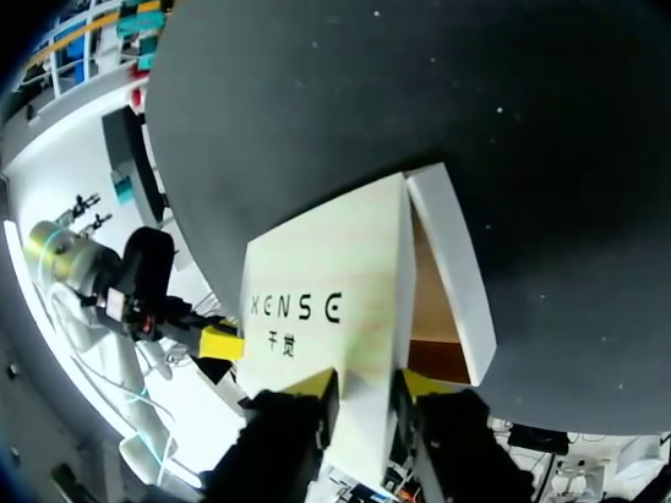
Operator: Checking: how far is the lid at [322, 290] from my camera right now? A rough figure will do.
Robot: Around 16cm.
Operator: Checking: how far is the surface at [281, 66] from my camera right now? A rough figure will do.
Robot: Around 16cm.
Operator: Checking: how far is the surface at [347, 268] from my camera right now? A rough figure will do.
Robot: Around 14cm.
